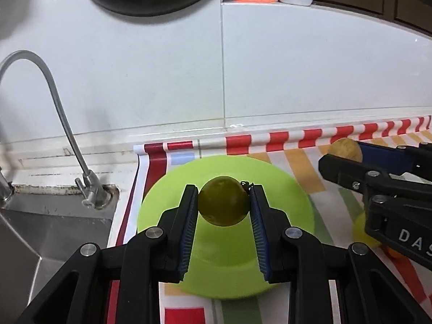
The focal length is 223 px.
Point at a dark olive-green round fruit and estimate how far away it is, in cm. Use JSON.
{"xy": [224, 205], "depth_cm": 11.1}
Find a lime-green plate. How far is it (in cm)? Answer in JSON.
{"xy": [292, 196], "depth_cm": 28.3}
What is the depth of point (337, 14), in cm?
28.9
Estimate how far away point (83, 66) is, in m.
0.287
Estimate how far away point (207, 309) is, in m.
0.175
